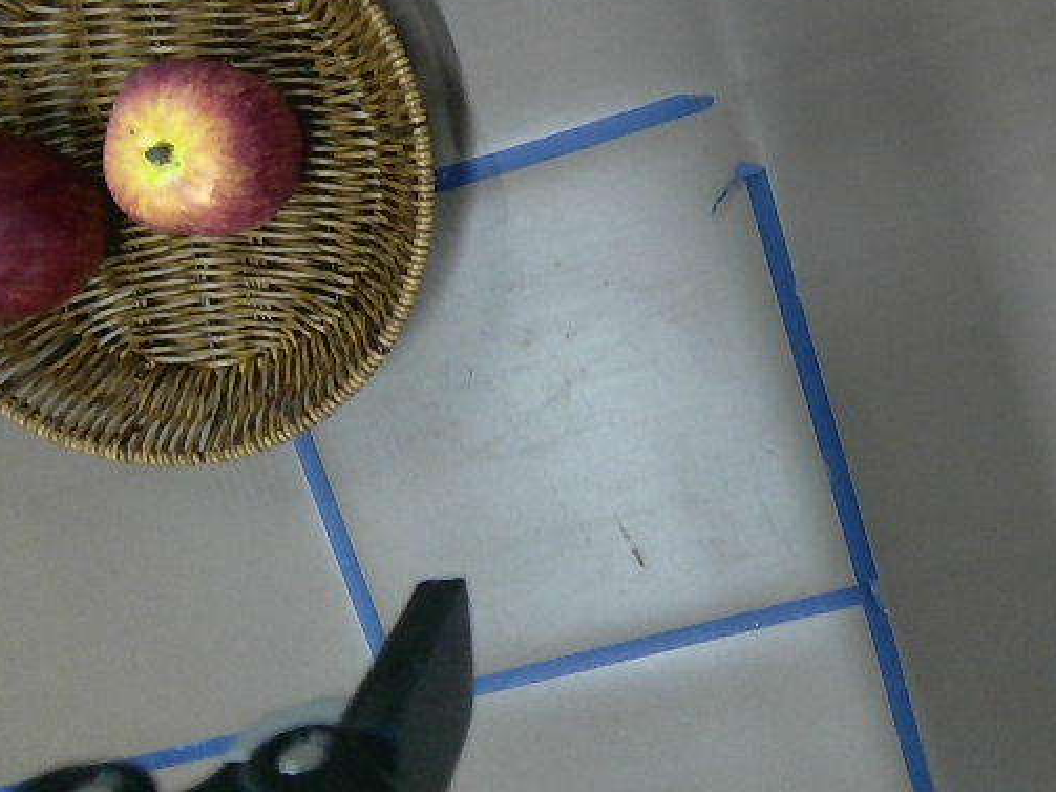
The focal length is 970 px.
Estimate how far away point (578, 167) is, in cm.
42.5
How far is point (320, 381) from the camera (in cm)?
42.2
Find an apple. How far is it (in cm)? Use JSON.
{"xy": [202, 156], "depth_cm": 36.5}
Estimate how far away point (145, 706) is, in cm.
48.5
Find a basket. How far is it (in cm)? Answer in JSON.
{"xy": [202, 349], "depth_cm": 44.5}
